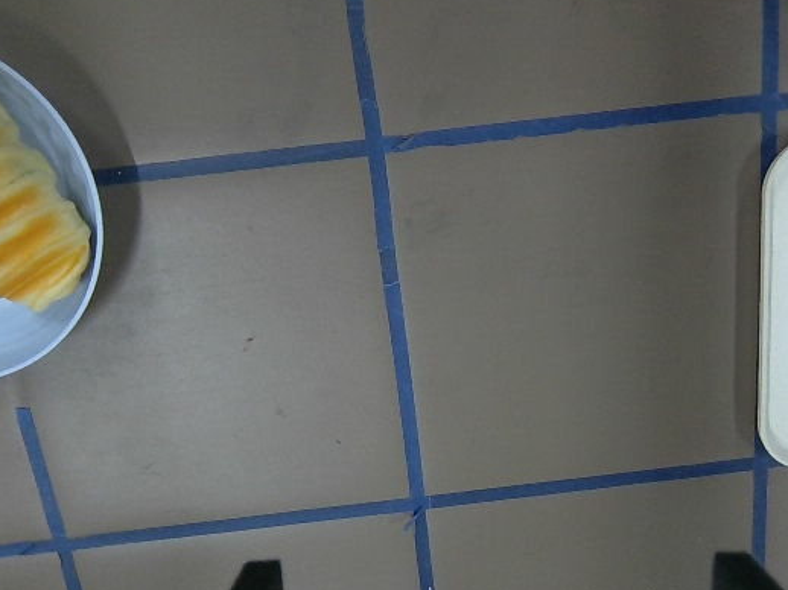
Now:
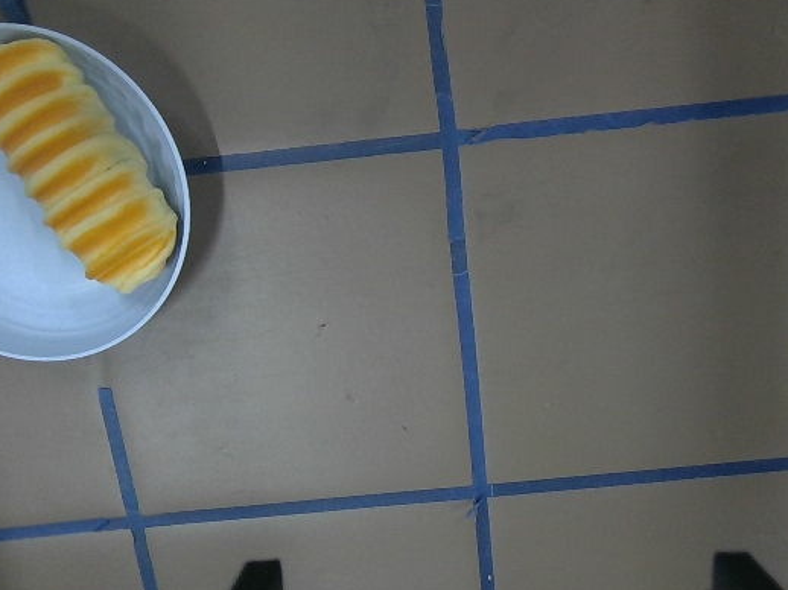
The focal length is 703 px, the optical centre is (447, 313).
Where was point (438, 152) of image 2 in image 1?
[364, 160]
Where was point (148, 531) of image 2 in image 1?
[75, 554]
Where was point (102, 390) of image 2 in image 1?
[20, 410]
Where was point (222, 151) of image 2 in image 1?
[138, 160]
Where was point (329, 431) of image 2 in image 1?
[260, 446]
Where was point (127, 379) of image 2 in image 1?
[45, 399]
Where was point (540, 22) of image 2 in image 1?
[466, 25]
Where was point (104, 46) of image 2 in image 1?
[6, 51]
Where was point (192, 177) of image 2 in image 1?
[105, 188]
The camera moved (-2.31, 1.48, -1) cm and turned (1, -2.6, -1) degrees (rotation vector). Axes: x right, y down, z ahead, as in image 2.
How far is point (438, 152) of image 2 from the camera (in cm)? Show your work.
In image 1: (364, 160)
Lens distortion: small
Corrected for the turn = (364, 160) rotated by (-1, 2.6, 1) degrees = (399, 172)
Parallax in x = 399 - 438 = -39 px
Pixels from centre = 399 - 447 = -48 px
Depth = (focal length * move right - pixels from centre * move ahead) / parallax = (703 * (-2.31) - (-48) * (-1)) / (-39) = (-1623.93 - 48) / (-39) = -1671.93 / (-39) = 42.9 cm
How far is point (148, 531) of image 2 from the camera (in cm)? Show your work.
In image 1: (75, 554)
Lens distortion: small
Corrected for the turn = (75, 554) rotated by (-1, 2.6, 1) degrees = (109, 556)
Parallax in x = 109 - 148 = -39 px
Pixels from centre = 109 - 447 = -338 px
Depth = (focal length * move right - pixels from centre * move ahead) / parallax = (703 * (-2.31) - (-338) * (-1)) / (-39) = (-1623.93 - 338) / (-39) = -1961.93 / (-39) = 50.3 cm
